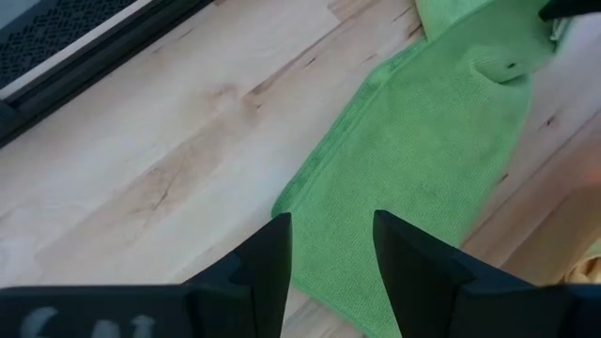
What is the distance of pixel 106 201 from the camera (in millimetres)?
260

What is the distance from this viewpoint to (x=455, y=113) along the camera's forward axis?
28.3cm

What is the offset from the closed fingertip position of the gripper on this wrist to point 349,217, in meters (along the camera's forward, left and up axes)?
(0.158, -0.031, -0.021)

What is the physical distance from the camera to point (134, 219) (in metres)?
0.259

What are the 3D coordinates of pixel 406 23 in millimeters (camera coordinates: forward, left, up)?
(300, -102, 147)

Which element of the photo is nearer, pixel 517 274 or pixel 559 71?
pixel 517 274

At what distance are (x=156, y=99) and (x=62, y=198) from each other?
11.7cm

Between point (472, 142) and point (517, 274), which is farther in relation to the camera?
point (472, 142)

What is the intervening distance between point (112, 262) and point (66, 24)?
0.552 meters

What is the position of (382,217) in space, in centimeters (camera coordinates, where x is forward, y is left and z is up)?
(9.9, -2.6, -1.5)

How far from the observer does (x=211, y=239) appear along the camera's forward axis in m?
0.259

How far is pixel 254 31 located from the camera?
0.954 ft

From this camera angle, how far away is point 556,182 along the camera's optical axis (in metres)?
0.282

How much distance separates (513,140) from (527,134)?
1.6cm

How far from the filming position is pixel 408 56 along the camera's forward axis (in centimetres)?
28.2

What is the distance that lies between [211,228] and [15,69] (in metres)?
0.583

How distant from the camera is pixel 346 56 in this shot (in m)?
0.292

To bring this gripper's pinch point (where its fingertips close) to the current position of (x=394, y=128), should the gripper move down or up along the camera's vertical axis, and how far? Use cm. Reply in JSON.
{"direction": "up", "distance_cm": 6.0}

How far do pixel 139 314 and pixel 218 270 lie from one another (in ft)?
0.095

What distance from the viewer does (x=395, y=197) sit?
27.2cm

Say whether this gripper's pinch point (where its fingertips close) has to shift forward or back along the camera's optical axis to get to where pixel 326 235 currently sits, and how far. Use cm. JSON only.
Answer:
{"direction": "forward", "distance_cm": 15.5}

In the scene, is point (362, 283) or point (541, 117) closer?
point (362, 283)

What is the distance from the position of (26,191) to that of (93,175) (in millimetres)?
56

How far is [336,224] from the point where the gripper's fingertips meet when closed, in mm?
160

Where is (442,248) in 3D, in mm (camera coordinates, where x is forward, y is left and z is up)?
(74, -34, -19)
